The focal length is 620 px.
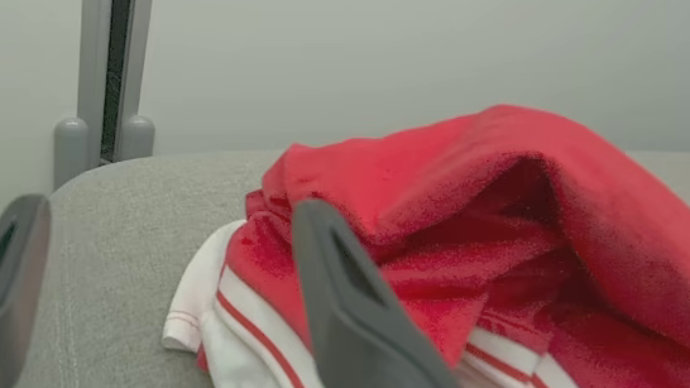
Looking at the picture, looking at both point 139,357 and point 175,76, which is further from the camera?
point 175,76

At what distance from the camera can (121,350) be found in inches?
11.03

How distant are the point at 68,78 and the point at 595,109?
0.77 metres

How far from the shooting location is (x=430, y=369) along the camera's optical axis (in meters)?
0.08

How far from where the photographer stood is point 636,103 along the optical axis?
1.06 m

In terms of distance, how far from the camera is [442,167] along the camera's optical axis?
211mm

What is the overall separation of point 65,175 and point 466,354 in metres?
0.58

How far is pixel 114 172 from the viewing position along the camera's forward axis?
0.42 m

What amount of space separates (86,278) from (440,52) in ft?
2.01

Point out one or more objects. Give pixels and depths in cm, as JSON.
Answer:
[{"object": "clothing", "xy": [547, 303], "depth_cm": 23.3}]

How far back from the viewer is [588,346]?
0.23m

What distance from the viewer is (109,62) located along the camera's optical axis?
646 mm

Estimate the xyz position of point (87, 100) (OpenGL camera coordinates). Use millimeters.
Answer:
(-282, 105, -645)

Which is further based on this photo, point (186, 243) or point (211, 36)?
point (211, 36)

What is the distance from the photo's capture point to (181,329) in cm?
27.8

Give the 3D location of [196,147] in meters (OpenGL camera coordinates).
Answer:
(-0.182, 0.059, -0.754)

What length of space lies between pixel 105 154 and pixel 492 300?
23.20 inches

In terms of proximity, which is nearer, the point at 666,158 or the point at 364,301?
the point at 364,301
